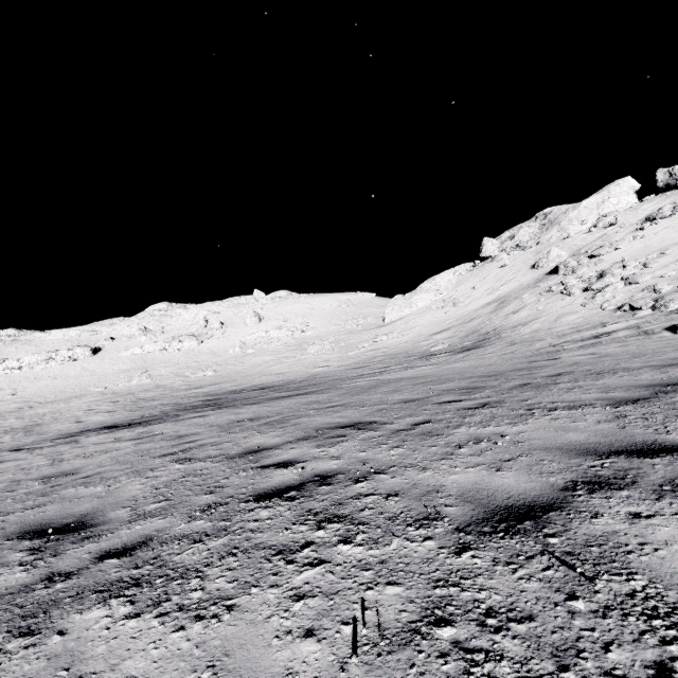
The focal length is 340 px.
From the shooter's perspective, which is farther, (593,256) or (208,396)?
(593,256)

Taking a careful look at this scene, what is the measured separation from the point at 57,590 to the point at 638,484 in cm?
423

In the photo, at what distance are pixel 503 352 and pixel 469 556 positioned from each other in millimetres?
18509

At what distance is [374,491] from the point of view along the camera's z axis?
3.12 m

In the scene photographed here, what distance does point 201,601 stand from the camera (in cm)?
197

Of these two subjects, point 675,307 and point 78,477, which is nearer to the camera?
point 78,477

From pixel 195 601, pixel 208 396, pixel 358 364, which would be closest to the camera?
pixel 195 601

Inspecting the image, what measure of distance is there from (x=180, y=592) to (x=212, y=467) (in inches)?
119

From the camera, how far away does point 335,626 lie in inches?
64.6

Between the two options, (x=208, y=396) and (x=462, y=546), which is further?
(x=208, y=396)

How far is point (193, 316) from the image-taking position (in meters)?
65.5

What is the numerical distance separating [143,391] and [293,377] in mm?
17649

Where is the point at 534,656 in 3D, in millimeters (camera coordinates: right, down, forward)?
(775, 1259, 1345)

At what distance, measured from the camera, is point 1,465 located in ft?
32.6

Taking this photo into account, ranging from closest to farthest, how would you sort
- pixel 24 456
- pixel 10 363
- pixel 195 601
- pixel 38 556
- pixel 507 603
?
pixel 507 603, pixel 195 601, pixel 38 556, pixel 24 456, pixel 10 363

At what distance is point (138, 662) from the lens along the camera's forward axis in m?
1.61

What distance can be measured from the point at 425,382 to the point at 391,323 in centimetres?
3436

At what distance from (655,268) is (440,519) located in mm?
28384

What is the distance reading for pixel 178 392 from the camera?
31.1 m

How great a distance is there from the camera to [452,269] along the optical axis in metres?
53.5

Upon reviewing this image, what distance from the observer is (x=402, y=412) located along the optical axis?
22.0ft

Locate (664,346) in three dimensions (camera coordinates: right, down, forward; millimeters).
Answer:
(10585, 258, 11016)

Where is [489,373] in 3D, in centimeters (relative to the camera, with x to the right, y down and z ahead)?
(516, 118, 1159)
